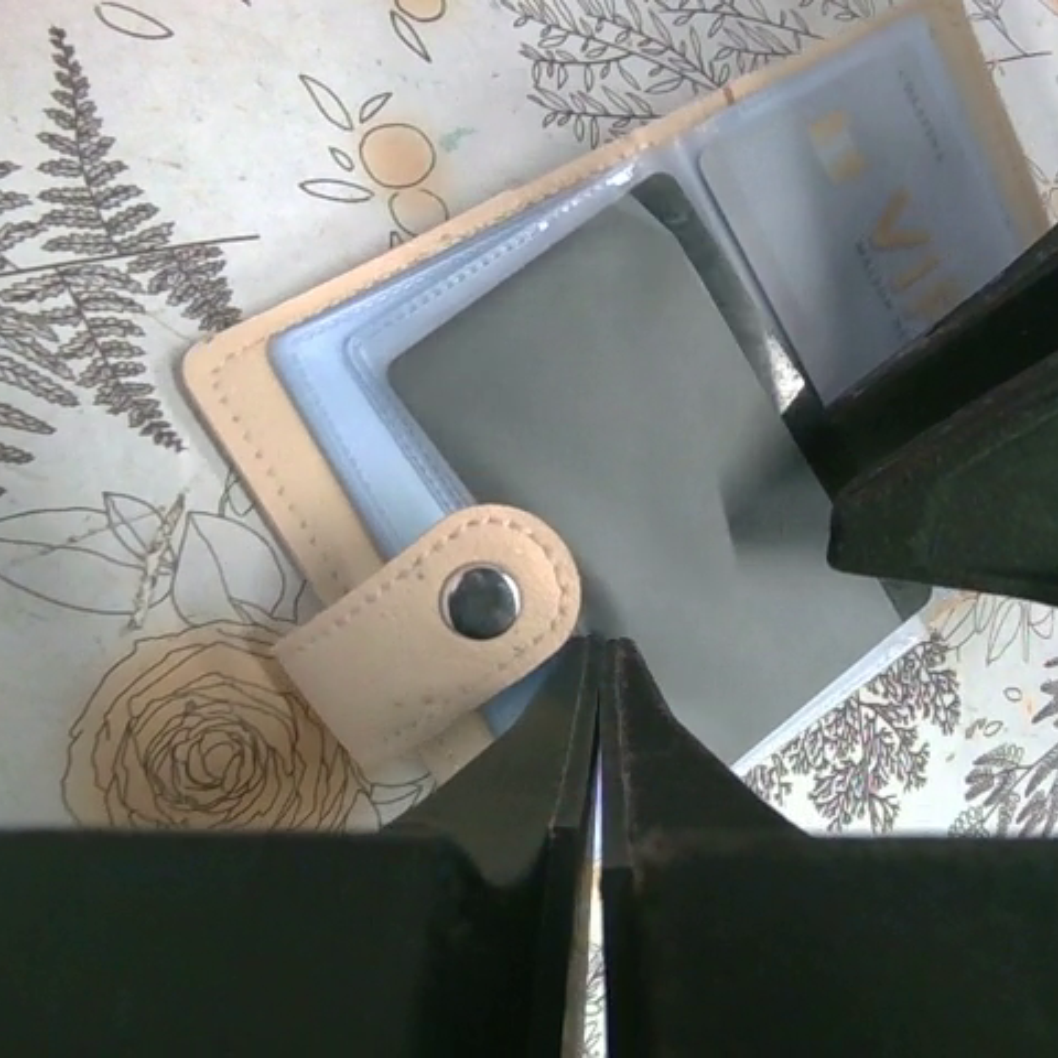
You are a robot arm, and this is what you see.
**What is the maximum extent of the tan strap at pixel (389, 673)?**
Approximately 4.3 cm

**Judging by the image, how wide do you think the tan strap at pixel (389, 673) is?**
Approximately 2.3 cm

**Camera distance of the grey card at pixel (583, 395)?**
Approximately 15.4 cm

**How far away does the tan strap at pixel (389, 673) sit from the point where this was shot?**
Approximately 13.0 cm

